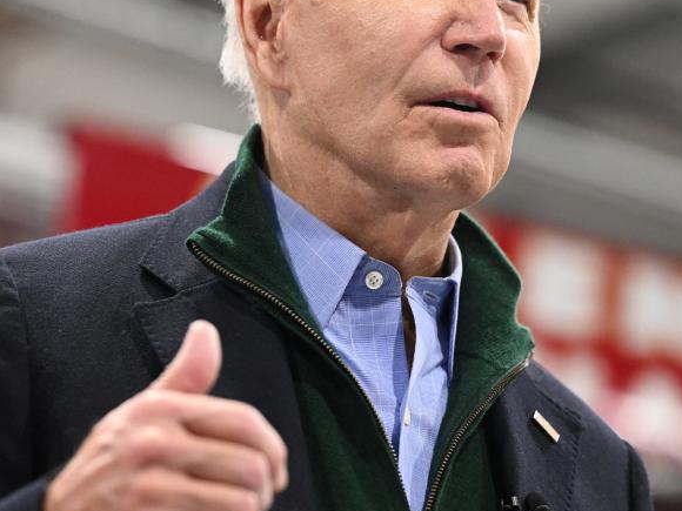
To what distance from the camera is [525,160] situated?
49.2 ft

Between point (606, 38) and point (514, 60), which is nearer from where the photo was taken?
point (514, 60)

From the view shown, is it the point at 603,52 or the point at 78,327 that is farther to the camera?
the point at 603,52

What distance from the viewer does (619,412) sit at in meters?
11.0

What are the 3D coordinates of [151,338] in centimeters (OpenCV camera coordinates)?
(-19, 8, 289)

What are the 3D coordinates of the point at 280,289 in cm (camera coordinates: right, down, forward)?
(-6, 3, 297)

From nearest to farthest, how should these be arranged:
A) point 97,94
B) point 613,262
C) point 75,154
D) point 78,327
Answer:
1. point 78,327
2. point 75,154
3. point 613,262
4. point 97,94

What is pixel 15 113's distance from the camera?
1307 centimetres

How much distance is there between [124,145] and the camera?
9301 mm

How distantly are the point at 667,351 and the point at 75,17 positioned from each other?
119 inches

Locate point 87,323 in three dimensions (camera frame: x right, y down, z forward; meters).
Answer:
(-0.25, 0.07, 2.90)

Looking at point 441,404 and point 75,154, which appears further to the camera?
point 75,154

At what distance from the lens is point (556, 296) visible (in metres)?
10.9

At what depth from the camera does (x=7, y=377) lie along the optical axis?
2720 mm

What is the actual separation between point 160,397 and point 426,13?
1.11 meters

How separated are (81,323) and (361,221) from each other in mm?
454

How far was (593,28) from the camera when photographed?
50.1 feet

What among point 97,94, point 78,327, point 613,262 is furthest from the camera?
point 97,94

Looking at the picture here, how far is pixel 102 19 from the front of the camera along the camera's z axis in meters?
12.8

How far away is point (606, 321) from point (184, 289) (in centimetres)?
835

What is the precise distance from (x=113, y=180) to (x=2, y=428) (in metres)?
6.57

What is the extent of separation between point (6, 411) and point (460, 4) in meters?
0.78

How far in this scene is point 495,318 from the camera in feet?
10.8
